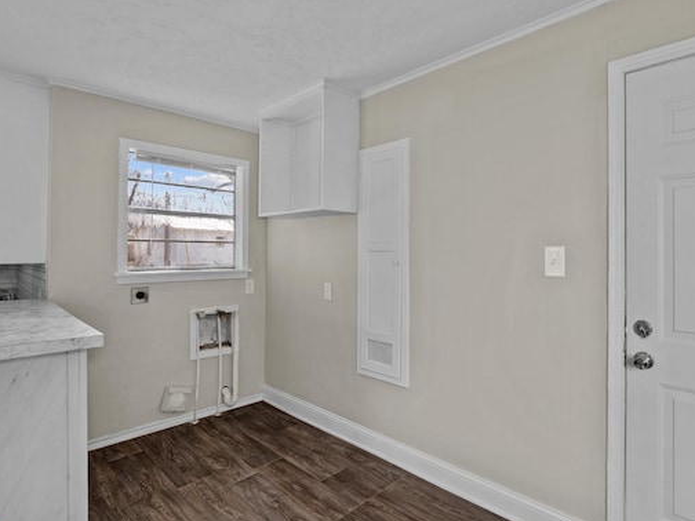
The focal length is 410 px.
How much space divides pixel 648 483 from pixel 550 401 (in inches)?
18.0

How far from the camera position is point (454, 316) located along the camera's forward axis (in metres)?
2.35

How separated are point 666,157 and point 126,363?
11.4 feet

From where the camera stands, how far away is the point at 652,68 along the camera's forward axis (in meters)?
1.64

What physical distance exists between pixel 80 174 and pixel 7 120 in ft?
1.58

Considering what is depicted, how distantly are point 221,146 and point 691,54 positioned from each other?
10.4 ft

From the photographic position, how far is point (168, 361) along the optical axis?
331 cm

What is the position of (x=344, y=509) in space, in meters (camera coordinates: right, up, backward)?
(-0.02, -1.33, -2.22)

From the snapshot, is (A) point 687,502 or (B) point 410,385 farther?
(B) point 410,385

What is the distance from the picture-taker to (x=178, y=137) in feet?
11.0

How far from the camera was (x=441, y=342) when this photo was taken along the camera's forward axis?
7.90 feet

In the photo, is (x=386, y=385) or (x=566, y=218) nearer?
(x=566, y=218)

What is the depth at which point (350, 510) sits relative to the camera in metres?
2.21

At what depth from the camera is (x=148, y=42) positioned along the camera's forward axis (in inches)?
87.5

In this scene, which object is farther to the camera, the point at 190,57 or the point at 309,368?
the point at 309,368

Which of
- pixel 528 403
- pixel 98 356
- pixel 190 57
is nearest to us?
pixel 528 403

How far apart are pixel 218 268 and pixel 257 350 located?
0.84 meters

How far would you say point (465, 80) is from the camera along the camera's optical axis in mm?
2288

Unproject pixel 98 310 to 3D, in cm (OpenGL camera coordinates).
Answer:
(-175, -35, -298)

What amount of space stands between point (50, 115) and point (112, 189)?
22.7 inches

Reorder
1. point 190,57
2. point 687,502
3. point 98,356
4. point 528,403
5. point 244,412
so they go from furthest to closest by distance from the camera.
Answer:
point 244,412 → point 98,356 → point 190,57 → point 528,403 → point 687,502

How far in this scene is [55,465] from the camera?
5.74ft

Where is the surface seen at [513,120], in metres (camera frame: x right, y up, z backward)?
(0.85, 0.72, -2.08)
